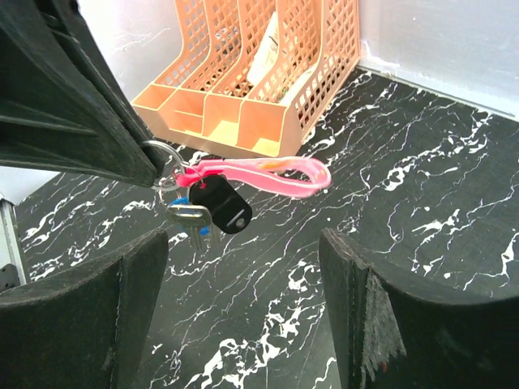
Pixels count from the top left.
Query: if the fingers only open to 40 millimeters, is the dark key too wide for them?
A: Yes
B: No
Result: B
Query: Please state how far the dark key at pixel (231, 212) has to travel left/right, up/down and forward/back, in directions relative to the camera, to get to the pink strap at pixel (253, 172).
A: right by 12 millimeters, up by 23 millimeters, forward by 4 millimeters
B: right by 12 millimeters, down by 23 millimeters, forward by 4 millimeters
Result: A
